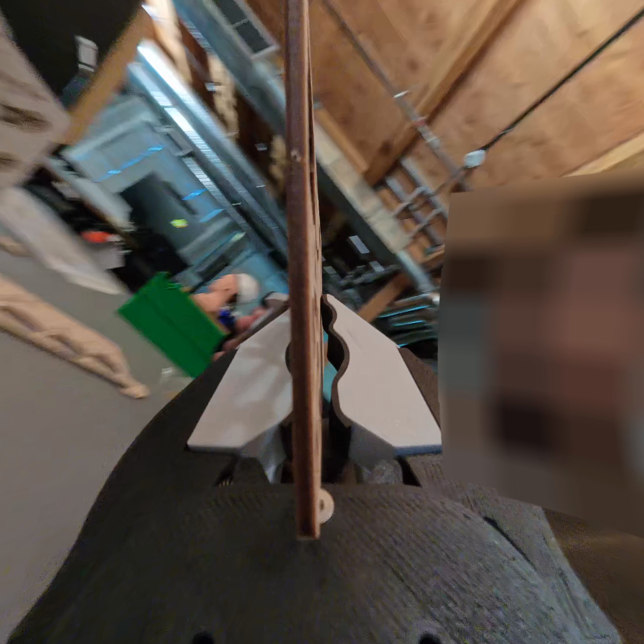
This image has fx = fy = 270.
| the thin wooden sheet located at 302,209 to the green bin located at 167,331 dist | 22 inches |
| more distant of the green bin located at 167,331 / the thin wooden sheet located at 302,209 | the green bin |
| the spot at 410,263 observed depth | 117 inches |
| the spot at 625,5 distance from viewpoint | 56 inches |
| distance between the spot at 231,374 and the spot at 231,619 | 2 inches |
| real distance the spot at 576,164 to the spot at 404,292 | 80 inches |
